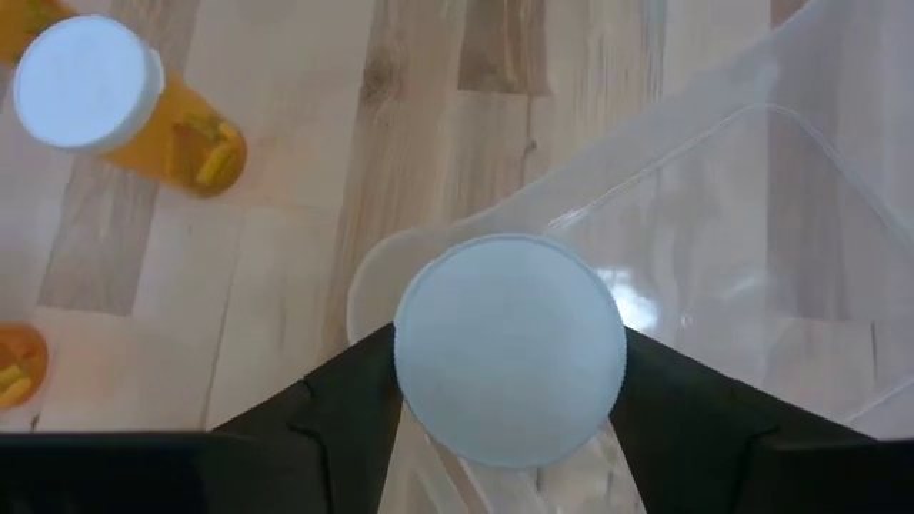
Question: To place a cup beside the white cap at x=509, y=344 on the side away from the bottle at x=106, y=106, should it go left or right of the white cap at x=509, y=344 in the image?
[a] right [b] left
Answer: a

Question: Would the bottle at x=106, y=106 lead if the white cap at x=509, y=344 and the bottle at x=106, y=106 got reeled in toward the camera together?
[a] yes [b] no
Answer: b

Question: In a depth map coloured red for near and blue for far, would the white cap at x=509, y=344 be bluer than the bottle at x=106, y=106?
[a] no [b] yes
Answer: a

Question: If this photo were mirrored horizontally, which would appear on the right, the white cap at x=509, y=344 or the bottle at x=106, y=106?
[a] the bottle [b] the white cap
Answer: a

